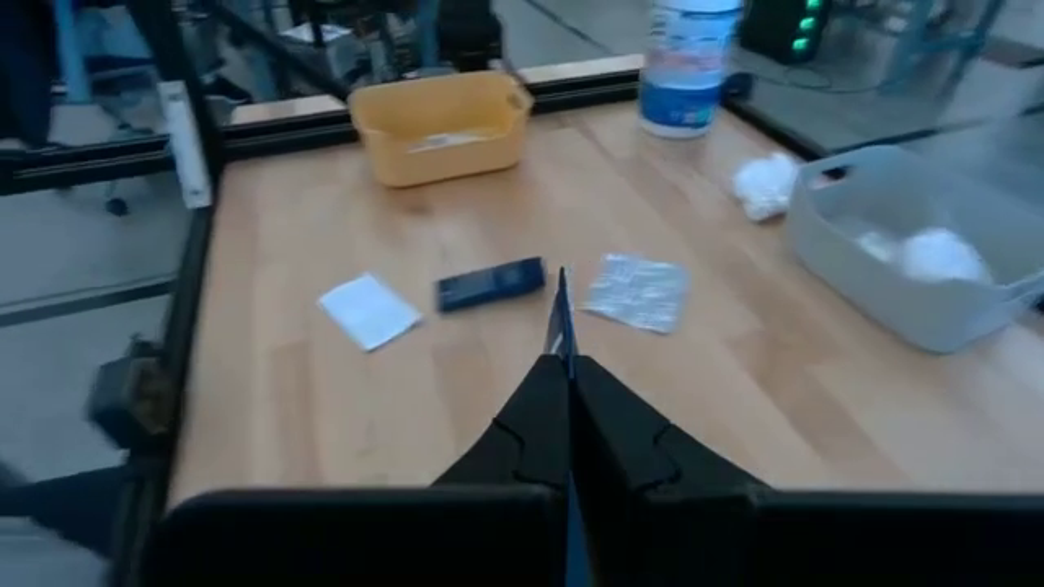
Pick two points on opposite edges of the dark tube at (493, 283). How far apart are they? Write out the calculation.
Real span ~ 10.2 cm
Endpoints: (436, 298), (545, 271)
Span in pixels = sqrt((545 - 436)**2 + (298 - 271)**2) = 112 px
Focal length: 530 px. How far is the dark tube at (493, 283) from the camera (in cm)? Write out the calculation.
Distance = focal length * real span / span in pixels = 530 * 10.2 / 112 = 48.3 cm
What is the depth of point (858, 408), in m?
0.39
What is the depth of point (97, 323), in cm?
163.2
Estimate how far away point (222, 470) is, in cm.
36.3
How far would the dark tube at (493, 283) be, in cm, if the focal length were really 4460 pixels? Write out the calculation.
Distance = focal length * real span / span in pixels = 4460 * 10.2 / 112 = 406.2 cm
